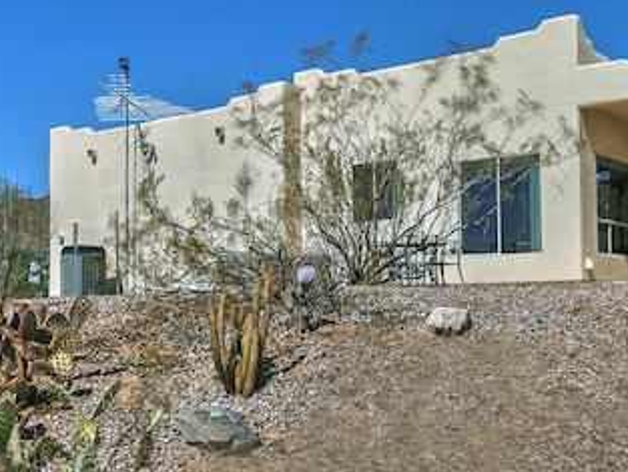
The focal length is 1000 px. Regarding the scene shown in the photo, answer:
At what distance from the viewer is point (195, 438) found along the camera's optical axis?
653cm

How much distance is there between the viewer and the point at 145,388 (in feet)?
25.7

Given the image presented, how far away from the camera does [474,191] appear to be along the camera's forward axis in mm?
15508

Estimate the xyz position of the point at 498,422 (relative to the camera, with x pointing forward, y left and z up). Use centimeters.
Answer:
(663, -124, -125)

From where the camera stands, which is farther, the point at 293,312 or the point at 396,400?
the point at 293,312

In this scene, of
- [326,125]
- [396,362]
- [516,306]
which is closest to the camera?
[396,362]

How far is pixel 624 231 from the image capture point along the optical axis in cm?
1590

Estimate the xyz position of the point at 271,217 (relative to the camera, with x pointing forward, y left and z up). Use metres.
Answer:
(14.70, 0.60, 0.26)

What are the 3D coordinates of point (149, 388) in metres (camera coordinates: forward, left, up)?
(7.82, 1.26, -1.17)

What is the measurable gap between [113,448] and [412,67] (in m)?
10.7

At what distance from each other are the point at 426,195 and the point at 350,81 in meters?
2.69

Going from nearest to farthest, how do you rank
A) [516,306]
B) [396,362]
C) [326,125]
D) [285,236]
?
[396,362] → [516,306] → [285,236] → [326,125]

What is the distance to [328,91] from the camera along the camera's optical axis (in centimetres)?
1646

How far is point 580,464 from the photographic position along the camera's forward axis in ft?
19.4

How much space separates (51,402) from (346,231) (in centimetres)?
646

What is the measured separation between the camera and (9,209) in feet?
63.6

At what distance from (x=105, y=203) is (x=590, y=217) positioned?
1036 centimetres

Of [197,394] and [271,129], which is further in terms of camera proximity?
[271,129]

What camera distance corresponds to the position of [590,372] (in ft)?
24.6

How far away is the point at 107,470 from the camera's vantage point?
629 centimetres

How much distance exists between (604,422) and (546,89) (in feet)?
30.1

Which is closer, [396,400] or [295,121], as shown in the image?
[396,400]

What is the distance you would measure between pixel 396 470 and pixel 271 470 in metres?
0.77
